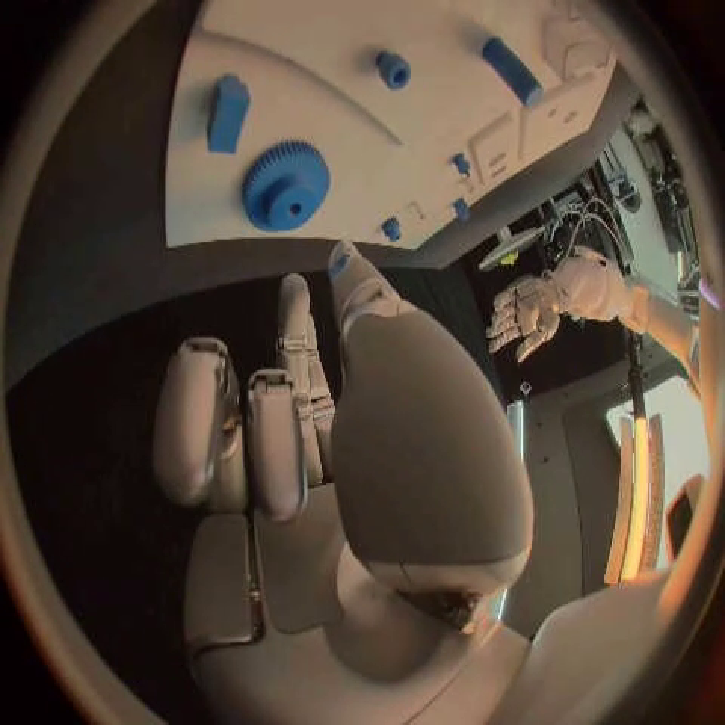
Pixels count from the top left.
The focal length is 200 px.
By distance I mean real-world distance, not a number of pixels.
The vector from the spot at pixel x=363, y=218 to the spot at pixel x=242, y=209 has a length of 14 centimeters.
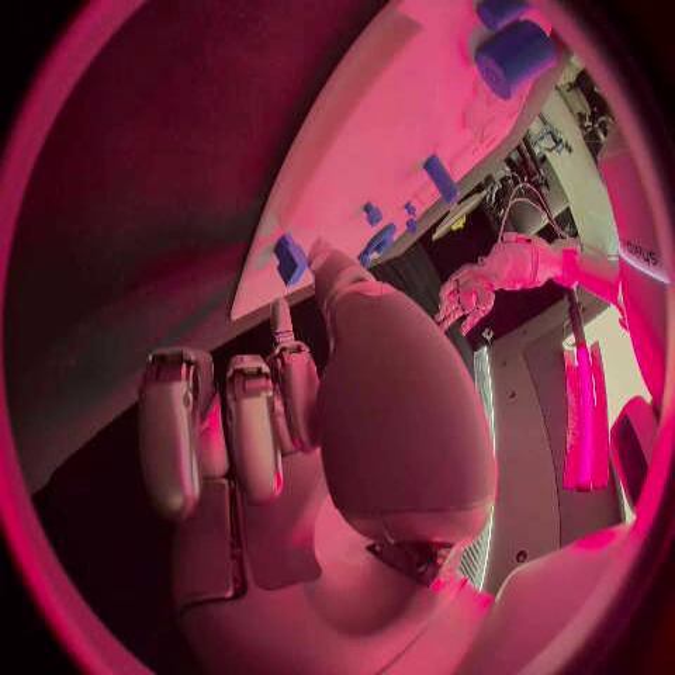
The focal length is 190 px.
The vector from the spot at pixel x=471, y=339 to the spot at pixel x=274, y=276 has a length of 314 centimeters.
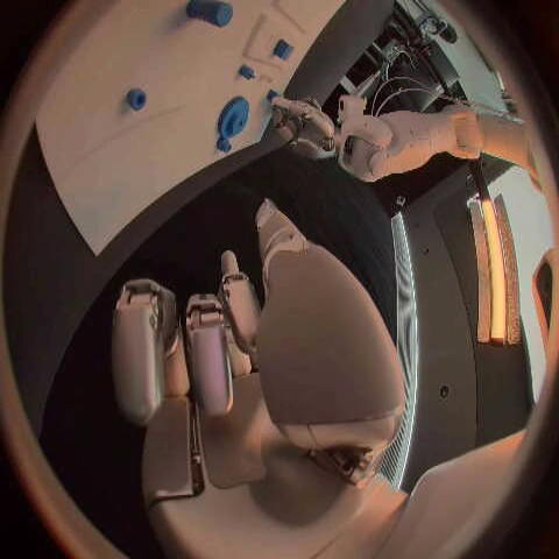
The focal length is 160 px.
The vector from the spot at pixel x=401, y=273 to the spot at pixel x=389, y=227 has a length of 72 centimeters.
